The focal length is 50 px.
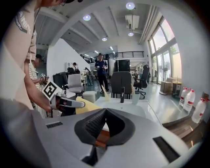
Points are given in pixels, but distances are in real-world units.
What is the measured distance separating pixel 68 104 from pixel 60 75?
7.314 ft

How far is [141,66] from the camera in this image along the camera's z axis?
16.587 ft

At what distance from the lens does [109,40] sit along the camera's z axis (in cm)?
487.4

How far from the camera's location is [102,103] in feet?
1.719

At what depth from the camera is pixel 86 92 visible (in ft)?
3.543

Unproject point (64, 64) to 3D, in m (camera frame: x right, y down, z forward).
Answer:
(-2.741, -1.314, 2.578)

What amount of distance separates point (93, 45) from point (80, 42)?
1.895m

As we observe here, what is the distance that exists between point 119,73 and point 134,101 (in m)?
0.500

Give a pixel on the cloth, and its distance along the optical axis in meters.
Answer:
[88,108], 0.209 meters

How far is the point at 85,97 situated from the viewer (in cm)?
101.7

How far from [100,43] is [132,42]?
3.877m

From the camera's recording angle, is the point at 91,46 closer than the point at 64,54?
No

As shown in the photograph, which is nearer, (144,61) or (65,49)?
(65,49)

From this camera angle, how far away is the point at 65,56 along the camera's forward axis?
2525 mm

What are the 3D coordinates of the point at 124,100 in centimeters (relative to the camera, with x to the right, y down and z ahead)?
(21.4, 18.8, 53.7)

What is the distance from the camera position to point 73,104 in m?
0.180

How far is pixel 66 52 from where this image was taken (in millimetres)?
2528

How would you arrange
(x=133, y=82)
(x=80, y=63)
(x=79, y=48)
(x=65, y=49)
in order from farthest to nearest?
(x=79, y=48), (x=80, y=63), (x=65, y=49), (x=133, y=82)
